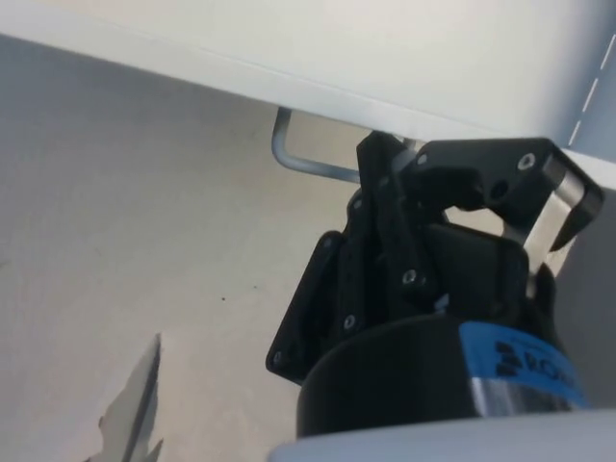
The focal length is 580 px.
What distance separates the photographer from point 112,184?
1.693 ft

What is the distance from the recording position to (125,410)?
59.1 cm

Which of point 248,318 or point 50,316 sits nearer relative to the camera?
point 50,316

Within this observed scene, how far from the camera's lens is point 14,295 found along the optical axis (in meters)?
0.52

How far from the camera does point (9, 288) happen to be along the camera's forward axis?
1.702ft

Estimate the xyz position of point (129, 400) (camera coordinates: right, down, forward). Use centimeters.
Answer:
(-18.0, 16.0, 58.8)

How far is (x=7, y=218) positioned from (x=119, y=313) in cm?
12.9

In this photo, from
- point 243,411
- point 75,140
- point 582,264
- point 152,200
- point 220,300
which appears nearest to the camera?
point 75,140

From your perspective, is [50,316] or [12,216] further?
[50,316]

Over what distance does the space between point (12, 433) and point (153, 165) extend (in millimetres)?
293

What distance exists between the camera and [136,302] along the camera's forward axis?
1.829ft

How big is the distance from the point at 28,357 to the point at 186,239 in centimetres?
18.0

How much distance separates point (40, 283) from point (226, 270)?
6.51 inches

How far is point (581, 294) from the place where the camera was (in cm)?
71.0

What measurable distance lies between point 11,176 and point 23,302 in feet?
0.38

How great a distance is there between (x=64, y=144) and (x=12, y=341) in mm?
187

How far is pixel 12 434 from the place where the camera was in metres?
0.56

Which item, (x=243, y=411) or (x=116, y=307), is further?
(x=243, y=411)

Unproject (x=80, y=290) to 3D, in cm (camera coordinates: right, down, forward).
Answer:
(-21.0, 4.5, 53.8)

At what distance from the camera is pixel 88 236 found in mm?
524

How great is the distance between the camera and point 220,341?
59.7 cm

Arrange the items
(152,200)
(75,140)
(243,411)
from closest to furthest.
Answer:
1. (75,140)
2. (152,200)
3. (243,411)

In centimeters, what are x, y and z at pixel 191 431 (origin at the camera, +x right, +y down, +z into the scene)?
(-12.5, 20.1, 62.0)
